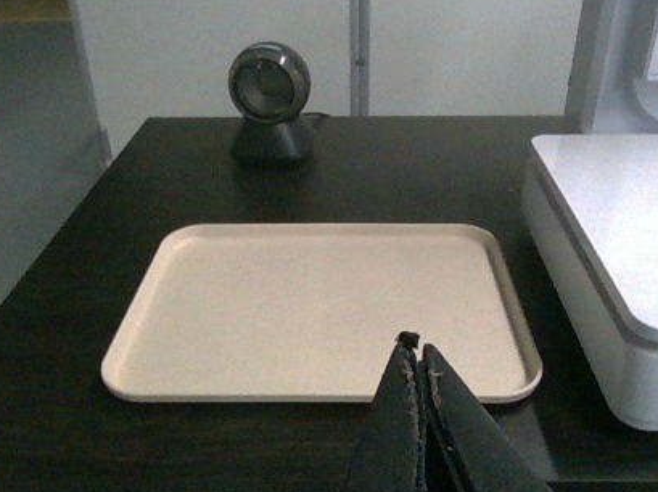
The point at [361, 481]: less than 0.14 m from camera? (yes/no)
yes
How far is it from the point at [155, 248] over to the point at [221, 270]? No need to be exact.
0.08 m
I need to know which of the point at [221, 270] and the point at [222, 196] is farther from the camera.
the point at [222, 196]
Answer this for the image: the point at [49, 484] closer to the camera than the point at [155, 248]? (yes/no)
yes
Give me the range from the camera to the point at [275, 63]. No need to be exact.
0.70 m
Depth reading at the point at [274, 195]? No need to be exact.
0.69 m
